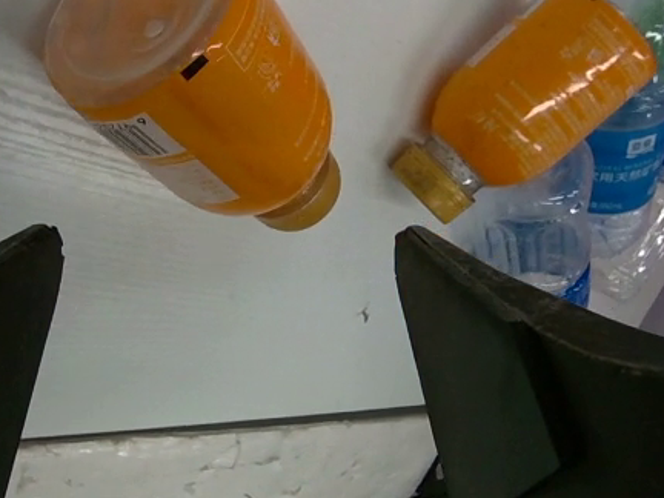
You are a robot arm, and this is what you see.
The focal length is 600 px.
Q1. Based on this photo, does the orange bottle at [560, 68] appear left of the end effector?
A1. No

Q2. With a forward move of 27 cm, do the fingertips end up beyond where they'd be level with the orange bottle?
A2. Yes

